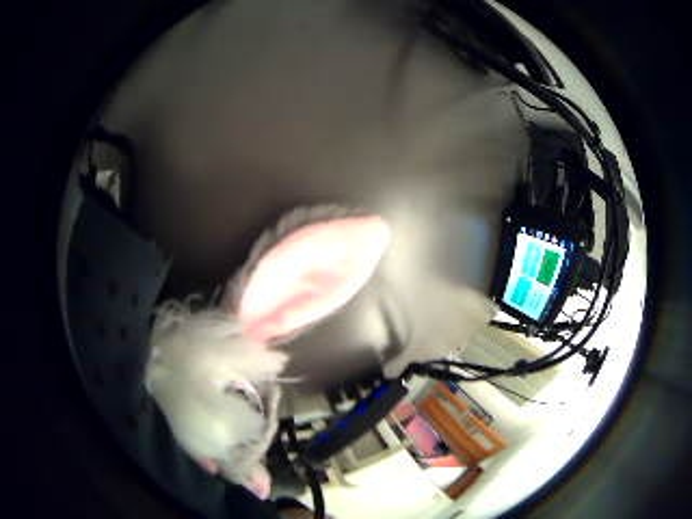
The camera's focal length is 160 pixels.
Quick one: depth of the spot at (x=225, y=219) (cm)? Tell me briefly.
6.0 centimeters, roughly.
How much farther from the camera is the spot at (x=476, y=171) than the spot at (x=375, y=113) (cm)? Tell me briefly.
4.4 centimeters, approximately.
between the spot at (x=409, y=208) and the spot at (x=280, y=195) which is further from camera
Tell me briefly.
The spot at (x=409, y=208), I'd say.
What's the camera depth reading for the spot at (x=260, y=165) (cm)? Tell me briefly.
Roughly 6.0 centimeters.
Length of the straight line joining the spot at (x=314, y=117) and the spot at (x=225, y=219) (cm)? Tell me briefly.
About 6.2 centimeters.
What's the range from the camera to the spot at (x=314, y=117) (cm)? Tell me briefly.
Somewhere near 6.2 centimeters.
